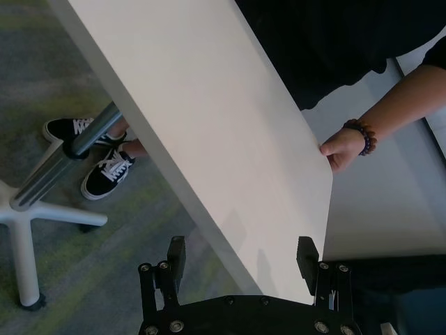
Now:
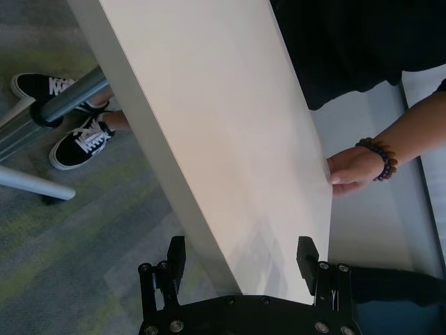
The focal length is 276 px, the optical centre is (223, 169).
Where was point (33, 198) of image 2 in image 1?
[72, 228]
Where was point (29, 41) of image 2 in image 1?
[53, 92]
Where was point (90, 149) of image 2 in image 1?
[115, 178]
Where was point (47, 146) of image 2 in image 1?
[78, 180]
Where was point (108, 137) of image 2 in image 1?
[129, 164]
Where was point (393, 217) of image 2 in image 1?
[420, 201]
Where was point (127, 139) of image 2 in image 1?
[146, 164]
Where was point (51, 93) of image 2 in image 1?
[76, 133]
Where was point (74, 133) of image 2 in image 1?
[99, 165]
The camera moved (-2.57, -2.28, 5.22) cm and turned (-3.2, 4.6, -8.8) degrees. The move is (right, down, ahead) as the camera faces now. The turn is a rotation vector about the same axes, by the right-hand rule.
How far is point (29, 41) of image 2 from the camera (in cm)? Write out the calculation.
In image 1: (53, 92)
Lens distortion: small
Without the rotation = (53, 92) rotated by (3.2, -4.6, 8.8) degrees = (33, 41)
Shift in x = 33 - 29 = 4 px, too small to triangulate
Depth: about 83.5 cm
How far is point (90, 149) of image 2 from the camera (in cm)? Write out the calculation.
In image 1: (115, 178)
Lens distortion: small
Without the rotation = (115, 178) rotated by (3.2, -4.6, 8.8) degrees = (90, 144)
Shift in y = 144 - 149 = -5 px, too small to triangulate
Depth: about 85.9 cm
